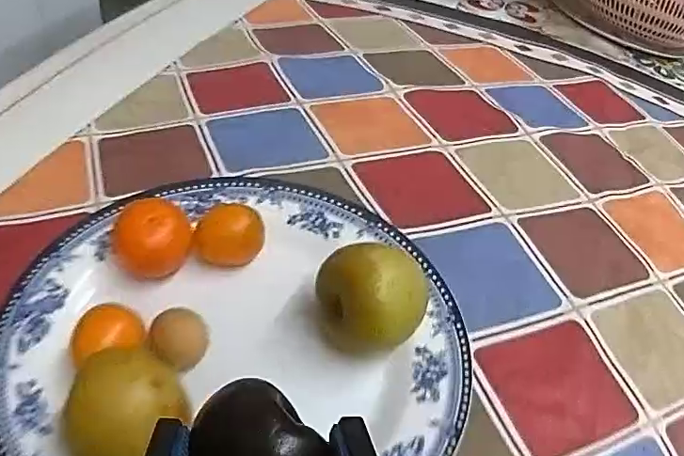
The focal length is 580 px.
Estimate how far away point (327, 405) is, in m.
0.239
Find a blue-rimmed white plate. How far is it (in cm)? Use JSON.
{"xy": [409, 394], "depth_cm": 23.5}
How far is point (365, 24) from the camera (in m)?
0.513
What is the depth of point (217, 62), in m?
0.453
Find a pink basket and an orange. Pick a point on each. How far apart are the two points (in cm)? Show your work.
Pink basket: pixel (639, 3), depth ≈ 45.2 cm
Orange: pixel (153, 232), depth ≈ 27.0 cm
Difference in the image plane ≈ 51.2 cm
Depth difference = 45.2 - 27.0 = 18.2 cm
Total distance = √(difference in the image plane² + depth difference²) = √(51.2² + 18.2²) = 54.3 cm
